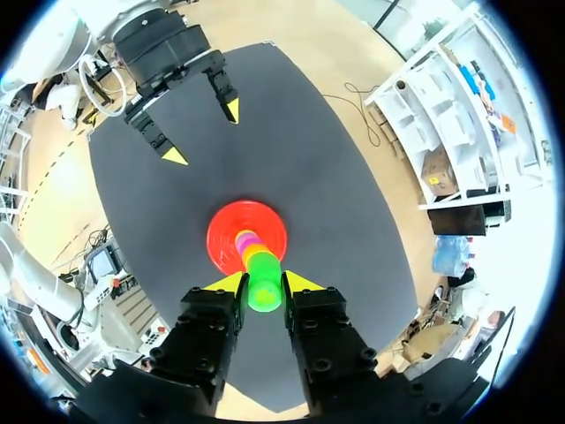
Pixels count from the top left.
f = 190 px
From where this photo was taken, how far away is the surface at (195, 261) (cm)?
37.6 centimetres
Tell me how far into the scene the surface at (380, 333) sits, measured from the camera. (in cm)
44.4 centimetres
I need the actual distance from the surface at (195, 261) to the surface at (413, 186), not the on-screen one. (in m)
1.774 metres
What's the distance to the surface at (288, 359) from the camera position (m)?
0.393 metres
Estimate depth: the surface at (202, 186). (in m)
0.389 metres
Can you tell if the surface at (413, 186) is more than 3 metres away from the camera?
no
